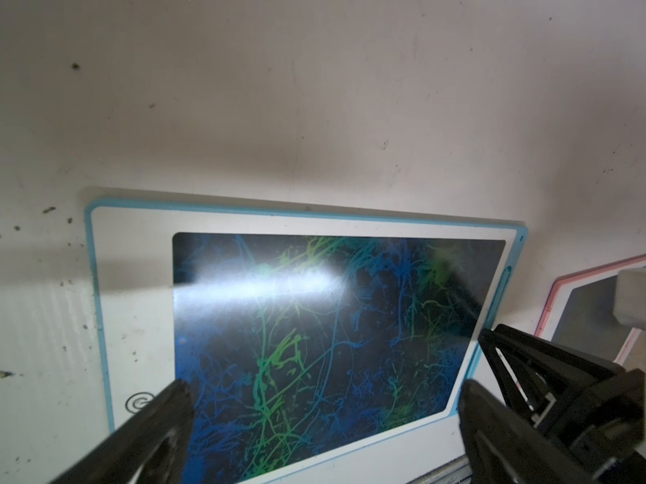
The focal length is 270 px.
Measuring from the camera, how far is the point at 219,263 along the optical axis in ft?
0.441

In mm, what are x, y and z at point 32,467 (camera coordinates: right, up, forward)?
(-142, -103, 133)

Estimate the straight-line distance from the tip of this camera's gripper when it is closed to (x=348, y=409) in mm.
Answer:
137

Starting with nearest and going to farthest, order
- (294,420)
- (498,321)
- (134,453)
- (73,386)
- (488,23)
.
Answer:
1. (134,453)
2. (73,386)
3. (488,23)
4. (294,420)
5. (498,321)

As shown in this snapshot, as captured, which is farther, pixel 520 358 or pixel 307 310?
pixel 520 358

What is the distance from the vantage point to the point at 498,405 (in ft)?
0.256

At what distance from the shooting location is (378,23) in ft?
0.421

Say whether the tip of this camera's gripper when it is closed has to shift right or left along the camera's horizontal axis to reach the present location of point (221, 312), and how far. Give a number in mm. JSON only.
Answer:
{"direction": "left", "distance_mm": 54}

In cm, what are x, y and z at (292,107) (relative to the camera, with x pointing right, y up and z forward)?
(-1.4, 5.8, 12.5)

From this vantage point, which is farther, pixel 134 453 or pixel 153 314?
pixel 153 314

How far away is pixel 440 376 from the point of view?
0.248 meters

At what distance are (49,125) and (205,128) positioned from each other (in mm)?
51

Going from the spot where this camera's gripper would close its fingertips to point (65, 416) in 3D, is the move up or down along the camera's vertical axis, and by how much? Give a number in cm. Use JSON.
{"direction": "down", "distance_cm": 2.9}

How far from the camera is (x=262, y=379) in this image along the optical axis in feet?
0.551

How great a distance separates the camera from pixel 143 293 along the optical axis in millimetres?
125

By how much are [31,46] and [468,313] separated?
290 millimetres

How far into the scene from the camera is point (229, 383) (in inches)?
6.27

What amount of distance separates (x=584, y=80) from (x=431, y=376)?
0.816 ft

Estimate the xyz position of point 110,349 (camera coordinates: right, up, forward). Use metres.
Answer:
(-0.100, -0.048, 0.128)

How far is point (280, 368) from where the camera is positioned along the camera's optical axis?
0.170m

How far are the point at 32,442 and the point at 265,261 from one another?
134 millimetres

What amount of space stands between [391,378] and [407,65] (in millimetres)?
207

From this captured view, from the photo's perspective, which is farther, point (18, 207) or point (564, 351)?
point (564, 351)

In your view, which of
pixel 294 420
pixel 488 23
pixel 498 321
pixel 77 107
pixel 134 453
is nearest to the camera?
pixel 134 453

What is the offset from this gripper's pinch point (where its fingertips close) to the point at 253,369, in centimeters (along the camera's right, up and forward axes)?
(-4.2, -2.1, 6.7)

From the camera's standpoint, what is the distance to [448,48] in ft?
0.480

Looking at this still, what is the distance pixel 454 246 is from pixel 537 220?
9.7cm
